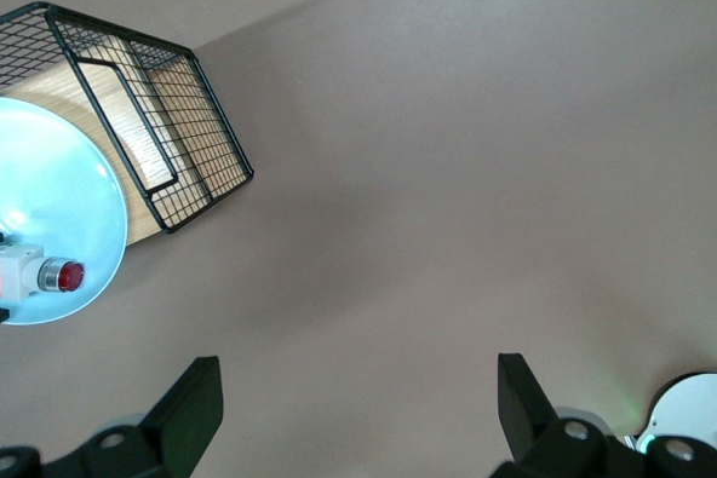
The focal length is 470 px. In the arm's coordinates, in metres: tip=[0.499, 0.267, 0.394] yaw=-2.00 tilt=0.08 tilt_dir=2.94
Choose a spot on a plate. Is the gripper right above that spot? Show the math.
Plate: at (49, 203)
Going straight down, the gripper lands at: (371, 177)
Error right in the picture ≈ -0.260 m
Error up in the picture ≈ 0.012 m, after correcting for the viewing angle (in raw pixels, the point is below the landing spot)
Picture right, in the arm's axes = (cos(yaw), sin(yaw)) = (cos(-2.00), sin(-2.00)) = (-0.416, -0.909)
Picture up, in the arm's axes = (-sin(yaw), cos(yaw)) = (0.909, -0.416)
Move = error right × picture right + error up × picture up = -0.260 × (-0.416, -0.909) + 0.012 × (0.909, -0.416) = (0.119, 0.231) m
Goal = tip + move = (0.499, 0.267) + (0.119, 0.231) = (0.618, 0.498) m
Length of the move = √(0.119² + 0.231²) = 0.260 m
Lined up (within 0.02 m)? 0.260 ≥ 0.02, so no
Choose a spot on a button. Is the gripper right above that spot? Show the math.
Button: at (30, 276)
Going straight down, the gripper lands at: (371, 177)
Error right in the picture ≈ -0.270 m
Error up in the picture ≈ -0.043 m
Picture right, in the arm's axes = (cos(yaw), sin(yaw)) = (cos(-2.00), sin(-2.00)) = (-0.416, -0.909)
Picture up, in the arm's axes = (-sin(yaw), cos(yaw)) = (0.909, -0.416)
Move = error right × picture right + error up × picture up = -0.270 × (-0.416, -0.909) + (-0.043) × (0.909, -0.416) = (0.073, 0.263) m
Goal = tip + move = (0.499, 0.267) + (0.073, 0.263) = (0.572, 0.530) m
Length of the move = √(0.073² + 0.263²) = 0.273 m
Lined up (within 0.02 m)? 0.273 ≥ 0.02, so no
